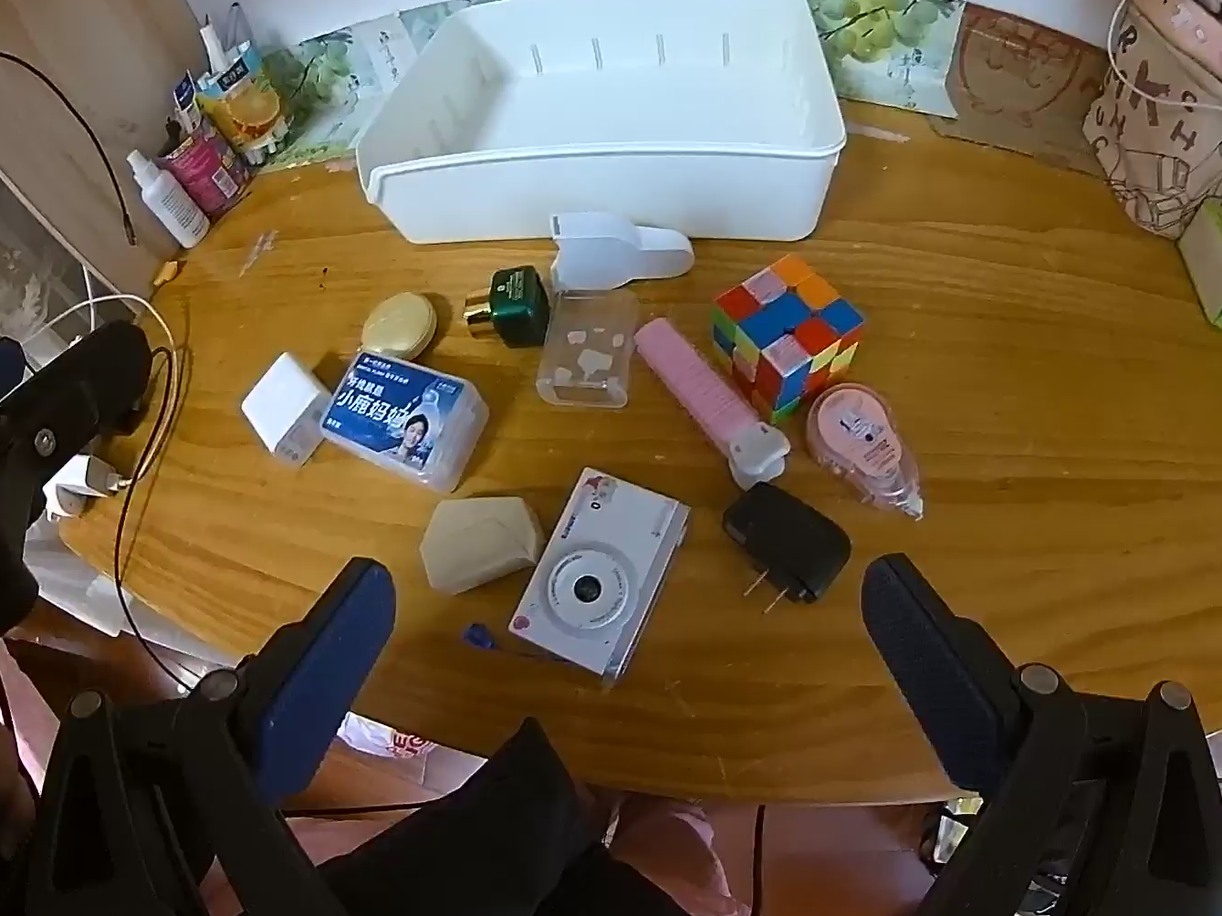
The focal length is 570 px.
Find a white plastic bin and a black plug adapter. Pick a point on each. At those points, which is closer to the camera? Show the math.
White plastic bin: pixel (665, 105), depth ≈ 42.9 cm
Black plug adapter: pixel (797, 546), depth ≈ 24.3 cm
Depths: 24.3 < 42.9
Closer to the camera: black plug adapter
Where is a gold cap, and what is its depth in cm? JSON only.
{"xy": [477, 307], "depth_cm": 31.5}
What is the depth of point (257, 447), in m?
0.333
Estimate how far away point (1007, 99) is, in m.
0.396
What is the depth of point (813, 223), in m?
0.334
